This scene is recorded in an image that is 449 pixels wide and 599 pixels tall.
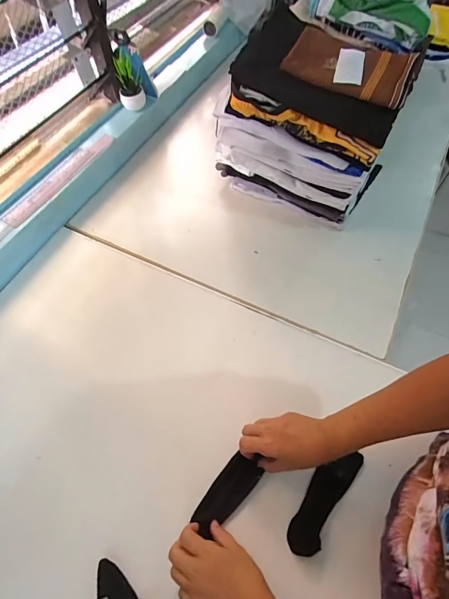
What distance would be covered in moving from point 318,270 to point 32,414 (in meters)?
0.567

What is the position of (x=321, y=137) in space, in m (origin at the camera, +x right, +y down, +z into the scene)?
(0.159, -0.265, 0.553)

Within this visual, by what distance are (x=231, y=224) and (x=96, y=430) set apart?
1.543 feet

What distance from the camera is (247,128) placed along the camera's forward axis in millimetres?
595

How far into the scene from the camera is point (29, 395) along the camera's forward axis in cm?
56.8

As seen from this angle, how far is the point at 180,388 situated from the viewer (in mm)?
570

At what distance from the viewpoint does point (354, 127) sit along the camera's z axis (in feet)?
1.806

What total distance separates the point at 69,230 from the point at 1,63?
0.340 meters

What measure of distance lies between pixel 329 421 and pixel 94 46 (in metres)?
0.886

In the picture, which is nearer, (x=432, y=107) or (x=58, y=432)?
(x=58, y=432)

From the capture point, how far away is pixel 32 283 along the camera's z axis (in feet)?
2.318

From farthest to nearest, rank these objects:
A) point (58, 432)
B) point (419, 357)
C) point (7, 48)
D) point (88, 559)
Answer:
1. point (419, 357)
2. point (7, 48)
3. point (58, 432)
4. point (88, 559)

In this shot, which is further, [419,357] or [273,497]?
[419,357]

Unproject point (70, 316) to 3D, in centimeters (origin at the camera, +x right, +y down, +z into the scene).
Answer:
(-29.8, 3.4, 65.4)

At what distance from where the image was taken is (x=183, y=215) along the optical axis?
75.6 centimetres

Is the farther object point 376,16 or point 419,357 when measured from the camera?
point 419,357

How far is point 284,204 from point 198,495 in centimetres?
57.3

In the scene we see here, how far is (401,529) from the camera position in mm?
358

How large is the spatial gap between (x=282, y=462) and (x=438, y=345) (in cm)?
131.3

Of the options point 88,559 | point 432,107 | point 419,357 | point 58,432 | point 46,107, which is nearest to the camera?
point 88,559

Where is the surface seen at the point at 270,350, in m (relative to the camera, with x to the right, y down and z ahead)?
(0.079, 0.088, 0.584)

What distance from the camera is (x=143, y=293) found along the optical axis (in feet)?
2.151

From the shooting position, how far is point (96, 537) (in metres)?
0.456
